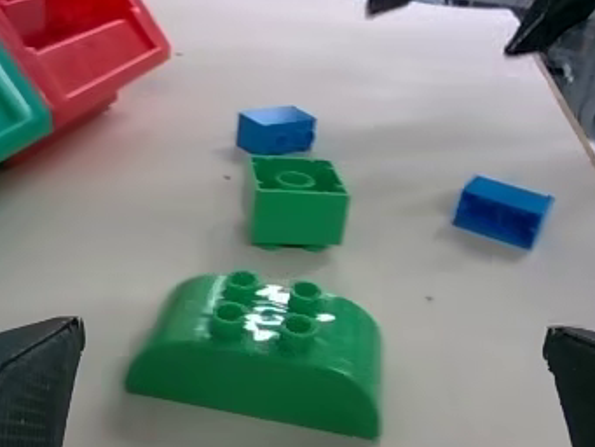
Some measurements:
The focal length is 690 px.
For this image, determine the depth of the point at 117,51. I'd say 30.9 centimeters.
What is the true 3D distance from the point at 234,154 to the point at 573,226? 14.6 centimeters or so.
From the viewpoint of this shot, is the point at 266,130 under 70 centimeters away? yes
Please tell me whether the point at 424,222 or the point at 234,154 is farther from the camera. The point at 234,154, by depth.
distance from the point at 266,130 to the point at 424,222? The distance is about 8.3 centimeters.
